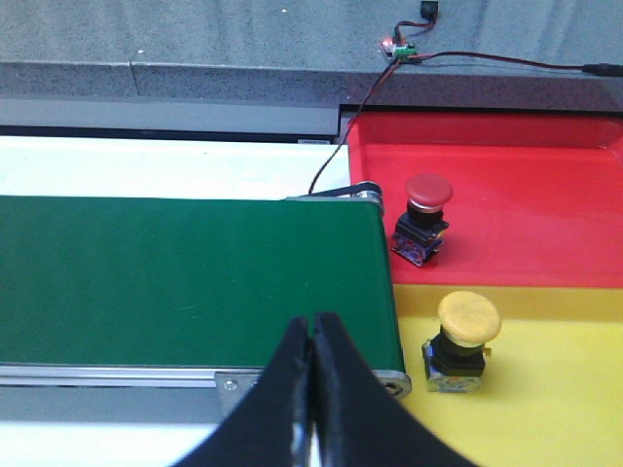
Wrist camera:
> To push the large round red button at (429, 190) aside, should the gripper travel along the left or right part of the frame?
right
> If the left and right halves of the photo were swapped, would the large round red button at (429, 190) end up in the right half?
no
